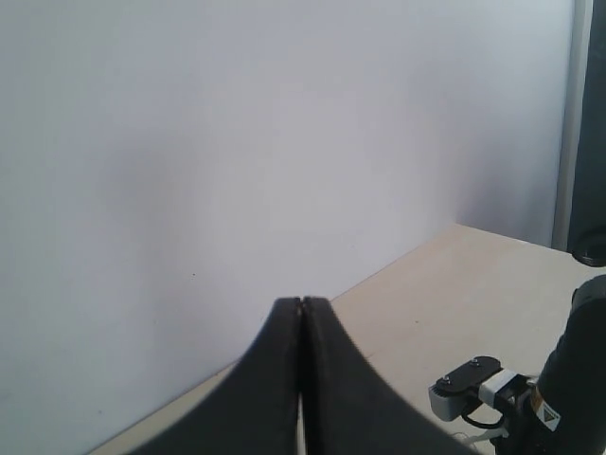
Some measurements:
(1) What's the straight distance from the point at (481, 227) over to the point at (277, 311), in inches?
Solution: 43.4
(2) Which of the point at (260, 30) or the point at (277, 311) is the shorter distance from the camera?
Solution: point at (277, 311)
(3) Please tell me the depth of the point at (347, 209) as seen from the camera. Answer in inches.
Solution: 31.2
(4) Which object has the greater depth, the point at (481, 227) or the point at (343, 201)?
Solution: point at (481, 227)
